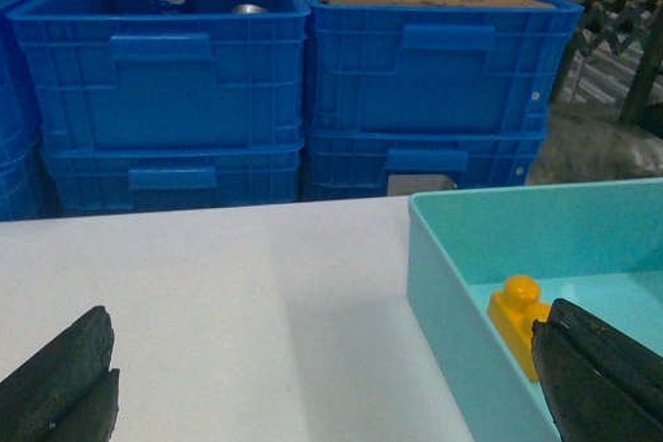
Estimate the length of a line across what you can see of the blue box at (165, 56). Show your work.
Physical size ~ 29.3 cm
Opposite edges: (28, 59), (301, 54)
Size in the image = sqrt((301 - 28)**2 + (59 - 54)**2) = 273 px
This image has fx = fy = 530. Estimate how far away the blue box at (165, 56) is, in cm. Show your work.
Distance = focal length * physical size / size in the image = 530 * 29.3 / 273 = 56.9 cm
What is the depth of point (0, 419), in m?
0.07
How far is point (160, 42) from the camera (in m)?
0.54
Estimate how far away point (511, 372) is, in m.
0.28
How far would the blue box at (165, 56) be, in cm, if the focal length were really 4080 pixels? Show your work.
Distance = focal length * physical size / size in the image = 4080 * 29.3 / 273 = 437.9 cm
